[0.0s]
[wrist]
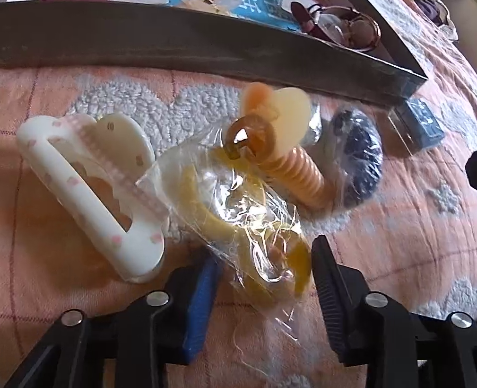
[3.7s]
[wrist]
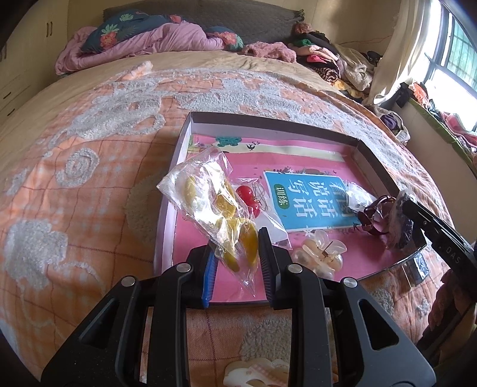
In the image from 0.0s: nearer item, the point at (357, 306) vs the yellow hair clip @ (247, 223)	The point at (357, 306)
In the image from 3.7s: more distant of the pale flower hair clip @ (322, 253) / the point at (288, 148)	The point at (288, 148)
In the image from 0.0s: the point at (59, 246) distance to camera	98 mm
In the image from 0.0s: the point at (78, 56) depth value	122 mm
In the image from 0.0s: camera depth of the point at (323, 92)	191 mm
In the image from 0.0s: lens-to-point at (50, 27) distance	100 mm
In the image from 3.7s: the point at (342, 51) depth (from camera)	1190 mm
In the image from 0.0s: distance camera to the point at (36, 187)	102 mm
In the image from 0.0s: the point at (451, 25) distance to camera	1062 mm
